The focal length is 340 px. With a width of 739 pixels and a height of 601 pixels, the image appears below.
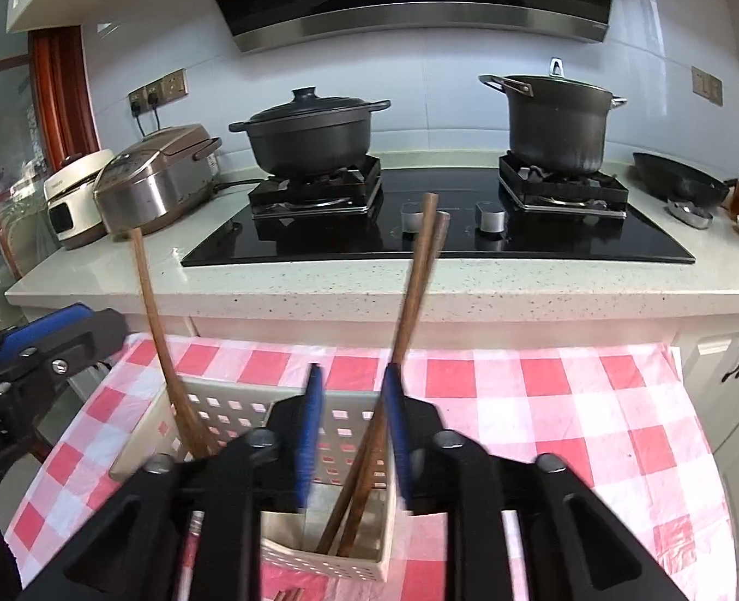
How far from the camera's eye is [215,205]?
726mm

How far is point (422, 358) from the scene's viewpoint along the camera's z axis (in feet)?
1.280

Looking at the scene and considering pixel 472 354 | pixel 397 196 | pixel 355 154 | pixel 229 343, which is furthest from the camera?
pixel 397 196

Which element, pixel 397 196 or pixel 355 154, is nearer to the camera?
pixel 355 154

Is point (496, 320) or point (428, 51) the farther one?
point (428, 51)

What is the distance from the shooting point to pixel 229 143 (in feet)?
2.786

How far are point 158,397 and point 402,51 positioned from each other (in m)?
0.858

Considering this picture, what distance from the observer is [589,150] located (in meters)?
0.426

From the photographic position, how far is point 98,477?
0.252 metres

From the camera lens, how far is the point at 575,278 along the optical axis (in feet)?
1.086

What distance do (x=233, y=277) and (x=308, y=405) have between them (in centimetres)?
35.5

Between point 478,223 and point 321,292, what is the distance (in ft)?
0.747

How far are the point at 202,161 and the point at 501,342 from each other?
75.0cm

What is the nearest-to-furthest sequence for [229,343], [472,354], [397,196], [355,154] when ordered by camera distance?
[472,354] < [229,343] < [355,154] < [397,196]

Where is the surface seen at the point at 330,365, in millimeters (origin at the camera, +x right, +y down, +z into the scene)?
(-46, 78, 397)

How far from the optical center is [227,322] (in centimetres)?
42.6

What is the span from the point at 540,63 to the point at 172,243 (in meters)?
0.957

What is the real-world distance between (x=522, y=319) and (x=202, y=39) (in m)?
1.049

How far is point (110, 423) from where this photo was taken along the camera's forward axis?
0.322 m

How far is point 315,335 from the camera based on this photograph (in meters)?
0.415

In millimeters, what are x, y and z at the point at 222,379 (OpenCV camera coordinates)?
(-185, 101, 390)

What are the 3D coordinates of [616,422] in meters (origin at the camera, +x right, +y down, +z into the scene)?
(0.264, 0.129, 0.269)

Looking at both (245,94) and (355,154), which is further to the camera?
(245,94)
